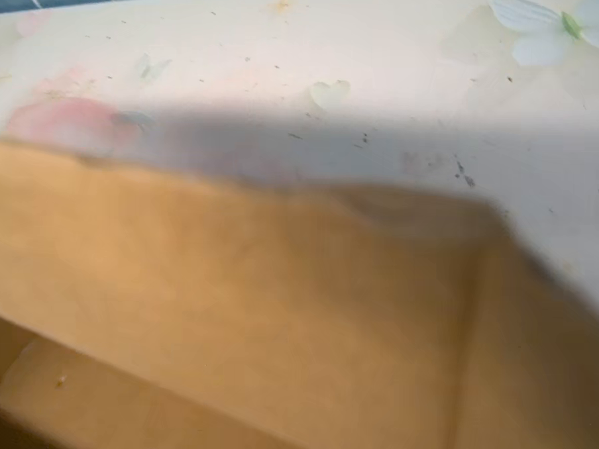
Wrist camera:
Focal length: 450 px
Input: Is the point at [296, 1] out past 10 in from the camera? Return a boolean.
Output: true
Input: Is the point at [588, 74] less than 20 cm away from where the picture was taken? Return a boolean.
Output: false
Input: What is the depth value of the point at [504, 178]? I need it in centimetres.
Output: 30.4 cm
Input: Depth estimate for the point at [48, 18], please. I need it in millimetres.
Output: 550 mm
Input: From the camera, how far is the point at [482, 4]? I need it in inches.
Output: 15.4 in
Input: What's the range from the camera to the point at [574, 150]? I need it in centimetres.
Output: 30.4 cm
